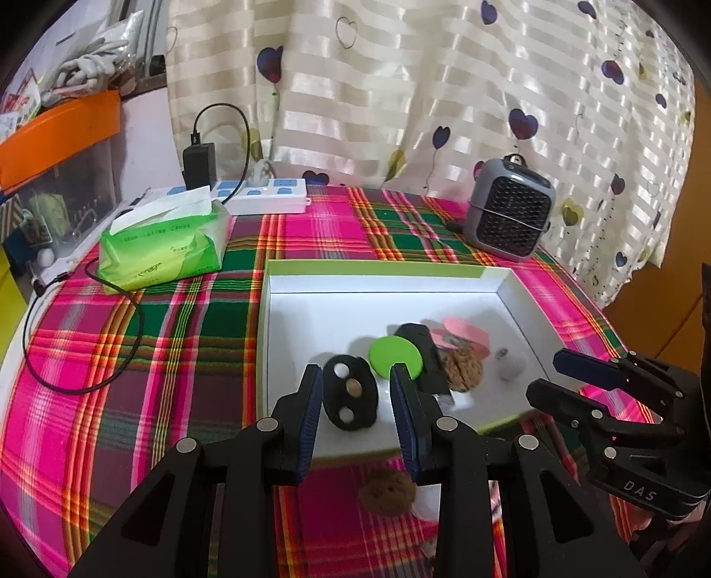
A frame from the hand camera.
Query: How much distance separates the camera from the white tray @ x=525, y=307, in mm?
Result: I'd say 236mm.
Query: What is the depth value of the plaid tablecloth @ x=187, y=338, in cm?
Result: 17.8cm.
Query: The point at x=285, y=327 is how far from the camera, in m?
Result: Looks like 0.202m.
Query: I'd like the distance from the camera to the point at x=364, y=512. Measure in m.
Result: Roughly 0.117m from the viewpoint.
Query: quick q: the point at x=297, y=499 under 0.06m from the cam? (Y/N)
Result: N
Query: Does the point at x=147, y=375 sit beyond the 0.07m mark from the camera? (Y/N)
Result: Y
